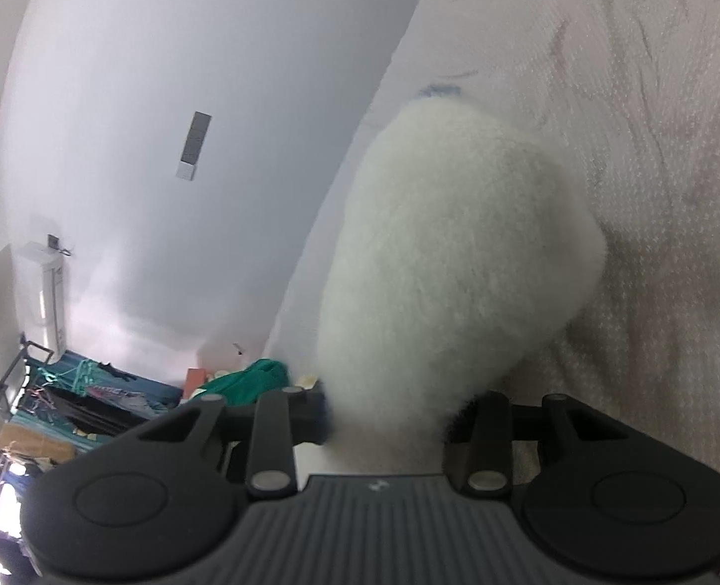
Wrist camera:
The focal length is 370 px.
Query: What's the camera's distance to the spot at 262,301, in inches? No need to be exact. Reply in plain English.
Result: The spot at 262,301 has a depth from the camera of 75 in.
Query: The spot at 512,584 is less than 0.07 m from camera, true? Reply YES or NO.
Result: YES
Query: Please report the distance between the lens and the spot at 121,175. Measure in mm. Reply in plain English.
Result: Seen from the camera, the spot at 121,175 lies at a depth of 1443 mm.
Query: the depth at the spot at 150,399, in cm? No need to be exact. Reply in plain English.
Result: Seen from the camera, the spot at 150,399 lies at a depth of 167 cm.
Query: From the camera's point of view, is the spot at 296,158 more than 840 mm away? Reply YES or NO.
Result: YES
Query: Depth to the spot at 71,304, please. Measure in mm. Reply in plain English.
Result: The depth of the spot at 71,304 is 1686 mm.
